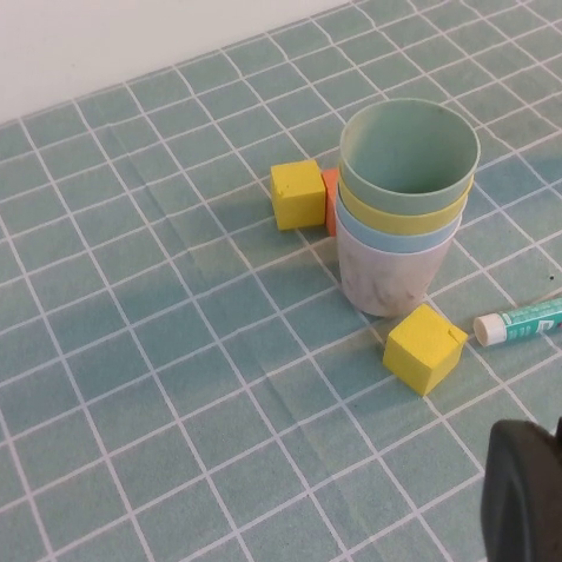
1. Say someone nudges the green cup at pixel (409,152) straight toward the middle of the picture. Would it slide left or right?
left
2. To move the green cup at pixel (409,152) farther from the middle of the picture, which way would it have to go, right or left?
right
